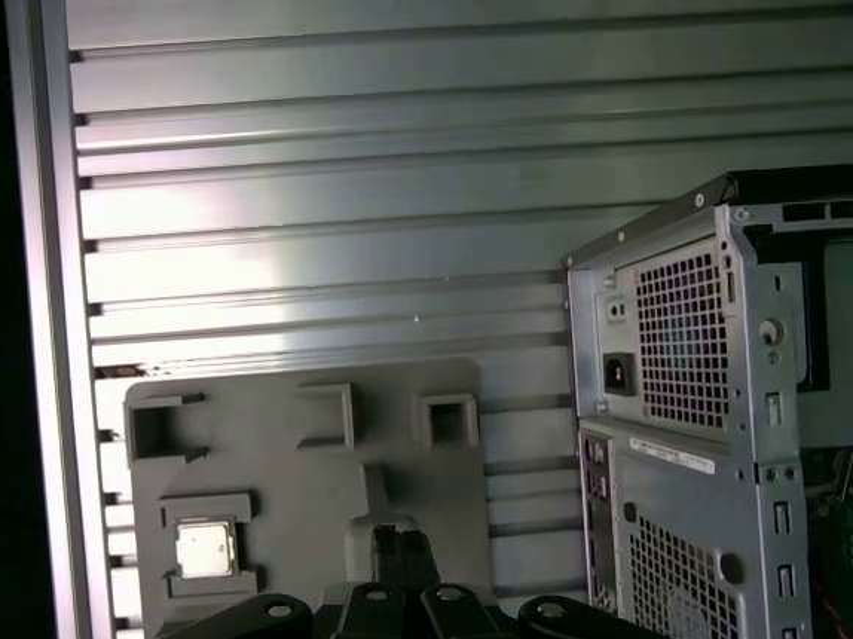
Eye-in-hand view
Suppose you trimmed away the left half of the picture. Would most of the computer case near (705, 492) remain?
Yes
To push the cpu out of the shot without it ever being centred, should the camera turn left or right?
Right
